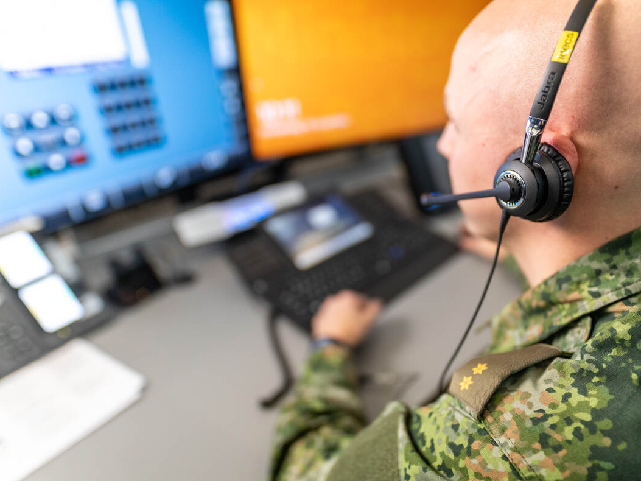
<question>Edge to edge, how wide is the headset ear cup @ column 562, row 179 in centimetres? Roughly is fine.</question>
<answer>6 centimetres.</answer>
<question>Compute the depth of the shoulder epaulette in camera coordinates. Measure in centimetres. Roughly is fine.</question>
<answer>46 centimetres.</answer>
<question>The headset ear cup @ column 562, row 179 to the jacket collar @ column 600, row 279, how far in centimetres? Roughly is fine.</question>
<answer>11 centimetres.</answer>
